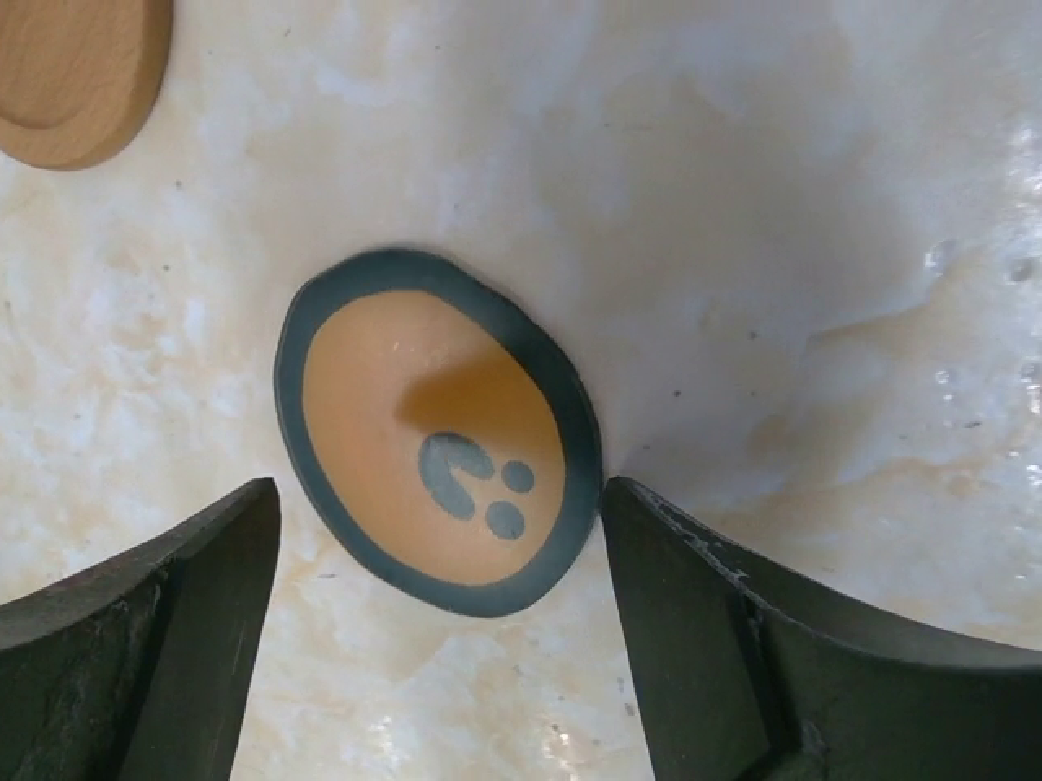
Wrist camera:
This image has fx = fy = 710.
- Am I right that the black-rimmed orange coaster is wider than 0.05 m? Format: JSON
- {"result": true}
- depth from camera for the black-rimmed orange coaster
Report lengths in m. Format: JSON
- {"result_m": 0.166}
